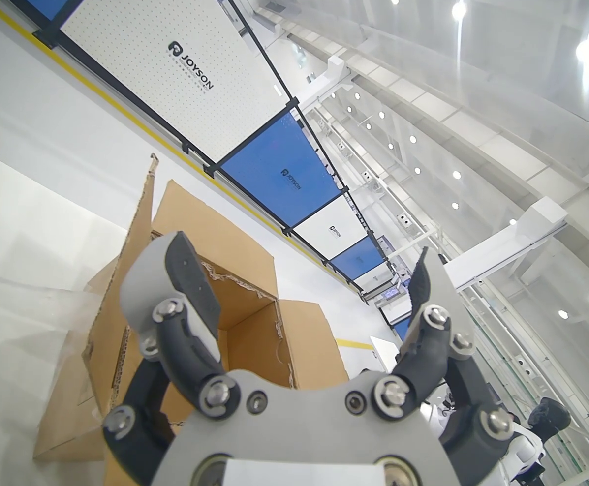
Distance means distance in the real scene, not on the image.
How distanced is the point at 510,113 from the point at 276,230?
7432 mm

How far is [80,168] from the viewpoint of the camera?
1212 mm

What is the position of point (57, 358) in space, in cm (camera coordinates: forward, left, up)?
(30.0, 31.0, -15.0)

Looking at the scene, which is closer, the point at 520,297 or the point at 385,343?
the point at 385,343

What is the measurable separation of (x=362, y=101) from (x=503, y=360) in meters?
11.432

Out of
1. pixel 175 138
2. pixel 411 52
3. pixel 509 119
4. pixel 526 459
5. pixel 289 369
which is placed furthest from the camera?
pixel 411 52

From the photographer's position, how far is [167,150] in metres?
2.090

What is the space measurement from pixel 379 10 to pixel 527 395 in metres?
13.897

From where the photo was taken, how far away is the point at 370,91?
30.302 ft

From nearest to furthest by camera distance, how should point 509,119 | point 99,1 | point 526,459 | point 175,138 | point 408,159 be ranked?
point 526,459 → point 99,1 → point 175,138 → point 509,119 → point 408,159

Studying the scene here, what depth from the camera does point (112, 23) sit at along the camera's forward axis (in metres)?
1.494

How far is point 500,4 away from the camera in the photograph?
4.138 metres

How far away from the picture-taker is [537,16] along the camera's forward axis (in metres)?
3.693

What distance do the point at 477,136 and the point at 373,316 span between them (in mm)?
6303

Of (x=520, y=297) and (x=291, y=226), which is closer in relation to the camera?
(x=291, y=226)

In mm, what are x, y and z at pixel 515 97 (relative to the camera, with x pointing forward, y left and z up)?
(5325, -5763, 3824)

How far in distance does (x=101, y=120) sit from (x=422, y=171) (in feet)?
33.515

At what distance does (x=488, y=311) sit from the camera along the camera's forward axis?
8055 millimetres

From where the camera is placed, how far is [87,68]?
66.93 inches

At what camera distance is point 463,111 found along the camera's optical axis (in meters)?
6.945

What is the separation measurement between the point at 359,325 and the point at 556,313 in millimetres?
8026

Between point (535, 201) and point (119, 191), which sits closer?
point (119, 191)

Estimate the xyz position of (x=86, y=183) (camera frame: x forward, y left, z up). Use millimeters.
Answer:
(1198, 1072, 304)
